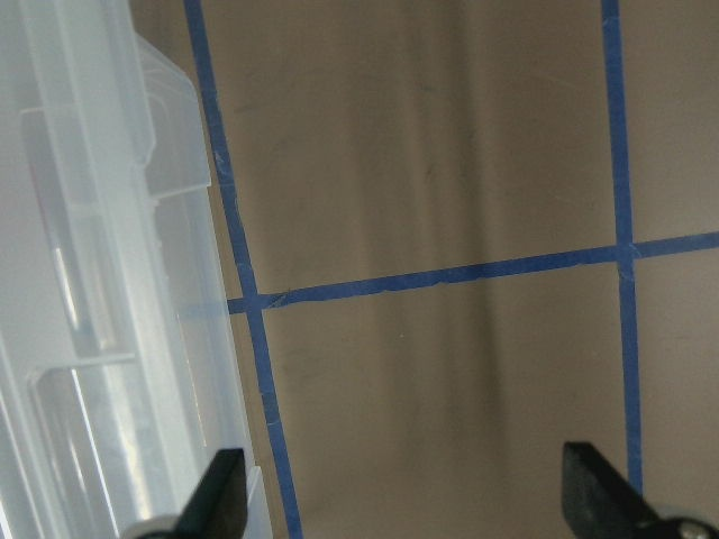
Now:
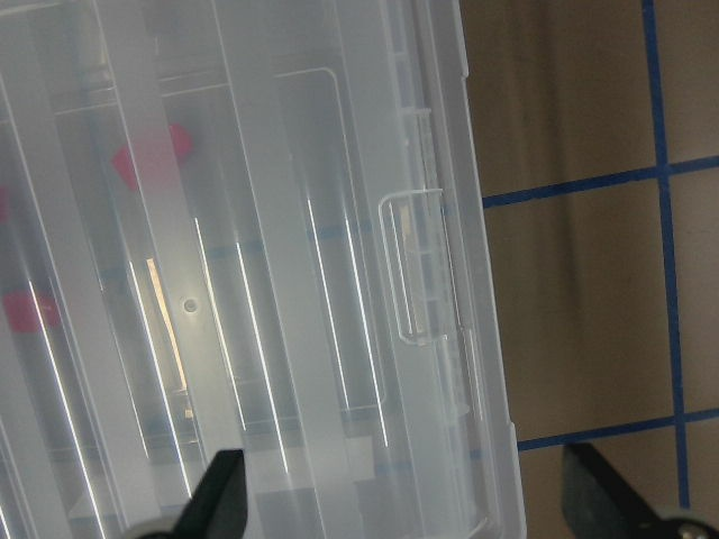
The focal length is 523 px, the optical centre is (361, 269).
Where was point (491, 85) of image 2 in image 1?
[383, 126]
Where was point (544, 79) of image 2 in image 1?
[458, 119]
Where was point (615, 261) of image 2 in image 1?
[554, 371]
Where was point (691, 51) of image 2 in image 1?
[672, 85]
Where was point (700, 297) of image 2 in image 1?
[672, 423]
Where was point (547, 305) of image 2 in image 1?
[460, 425]
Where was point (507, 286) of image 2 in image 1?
[405, 398]
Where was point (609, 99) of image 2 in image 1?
[551, 150]
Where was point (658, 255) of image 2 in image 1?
[616, 366]
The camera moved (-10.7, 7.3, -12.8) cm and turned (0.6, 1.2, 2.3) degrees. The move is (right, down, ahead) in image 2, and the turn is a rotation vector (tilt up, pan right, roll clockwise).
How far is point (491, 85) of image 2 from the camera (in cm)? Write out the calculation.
Match in image 1: (383, 126)
Lens distortion: small
Without the rotation = (383, 126) rotated by (-0.6, -1.2, -2.3) degrees = (366, 131)
Parallax in x = 366 - 491 = -125 px
Pixels from centre = 366 - 361 = 5 px
Depth = (focal length * move right - pixels from centre * move ahead) / parallax = (523 * (-10.7) - 5 * (-12.8)) / (-125) = (-5596.1 - (-64)) / (-125) = -5532.1 / (-125) = 44.3 cm
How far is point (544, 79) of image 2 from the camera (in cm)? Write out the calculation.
Match in image 1: (458, 119)
Lens distortion: small
Without the rotation = (458, 119) rotated by (-0.6, -1.2, -2.3) degrees = (441, 122)
Parallax in x = 441 - 544 = -103 px
Pixels from centre = 441 - 361 = 80 px
Depth = (focal length * move right - pixels from centre * move ahead) / parallax = (523 * (-10.7) - 80 * (-12.8)) / (-103) = (-5596.1 - (-1024)) / (-103) = -4572.1 / (-103) = 44.4 cm
